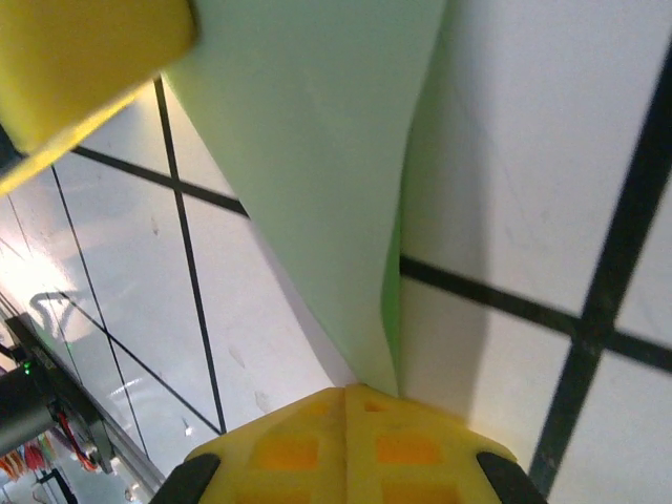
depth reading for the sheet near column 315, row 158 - 7.5 centimeters.
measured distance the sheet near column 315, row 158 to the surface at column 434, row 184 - 2.4 centimeters.
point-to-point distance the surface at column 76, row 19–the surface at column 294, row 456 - 7.9 centimeters.
